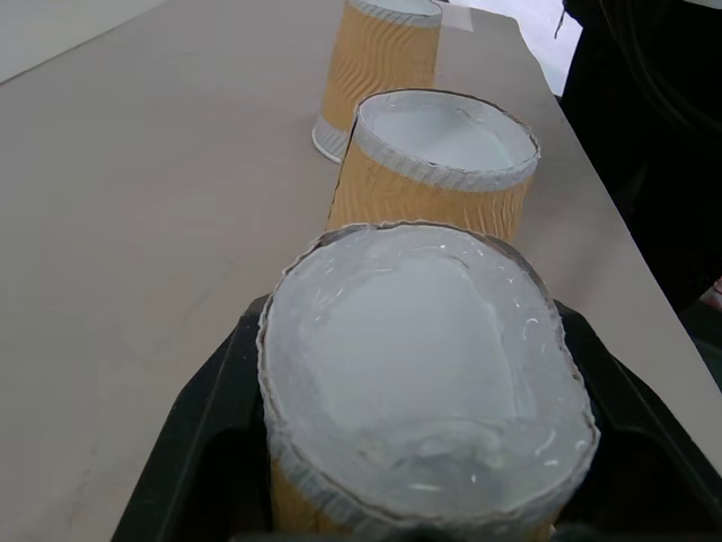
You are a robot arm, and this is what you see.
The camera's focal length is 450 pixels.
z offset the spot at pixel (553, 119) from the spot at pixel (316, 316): 307 mm.
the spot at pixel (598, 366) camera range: 67 mm.
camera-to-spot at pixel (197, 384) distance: 67 mm.
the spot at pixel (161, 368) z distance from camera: 140 mm.
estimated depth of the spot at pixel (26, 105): 245 mm.
